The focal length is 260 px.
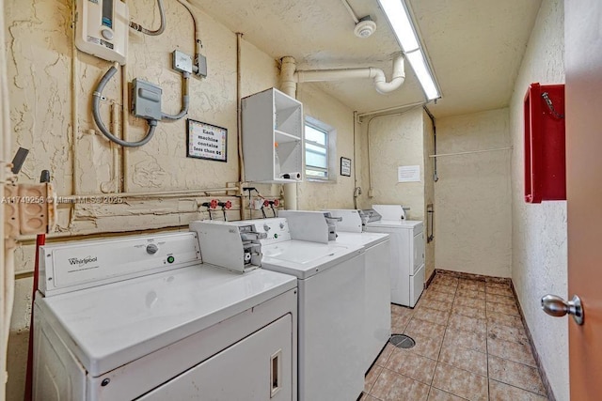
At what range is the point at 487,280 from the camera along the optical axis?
385cm

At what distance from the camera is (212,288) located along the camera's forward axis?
100cm

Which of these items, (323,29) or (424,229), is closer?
(323,29)

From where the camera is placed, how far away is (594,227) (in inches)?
23.3

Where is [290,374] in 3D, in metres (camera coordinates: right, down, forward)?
(-0.04, 0.72, 1.08)

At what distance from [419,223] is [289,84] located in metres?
2.27

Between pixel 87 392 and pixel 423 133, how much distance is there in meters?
3.96

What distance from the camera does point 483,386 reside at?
1750mm

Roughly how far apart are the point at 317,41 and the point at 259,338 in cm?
222

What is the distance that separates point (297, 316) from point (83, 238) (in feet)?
3.59

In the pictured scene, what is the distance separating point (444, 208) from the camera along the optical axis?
425 cm

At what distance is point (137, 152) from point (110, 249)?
61cm

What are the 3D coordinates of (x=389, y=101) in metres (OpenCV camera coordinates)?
(1.19, -1.32, 3.49)

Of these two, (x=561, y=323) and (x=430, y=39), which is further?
(x=430, y=39)

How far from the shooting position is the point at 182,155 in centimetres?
168

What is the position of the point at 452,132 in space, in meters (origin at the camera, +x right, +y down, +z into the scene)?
(2.42, -1.08, 4.16)

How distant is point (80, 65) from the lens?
1.27m

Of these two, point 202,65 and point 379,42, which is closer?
point 202,65

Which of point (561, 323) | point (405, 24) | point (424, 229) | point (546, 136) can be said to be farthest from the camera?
point (424, 229)

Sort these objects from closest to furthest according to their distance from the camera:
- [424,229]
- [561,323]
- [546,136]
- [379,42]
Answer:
[546,136] → [561,323] → [379,42] → [424,229]

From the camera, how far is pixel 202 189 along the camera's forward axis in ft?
5.79

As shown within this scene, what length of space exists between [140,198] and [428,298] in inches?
131

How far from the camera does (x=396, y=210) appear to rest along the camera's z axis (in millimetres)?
3541
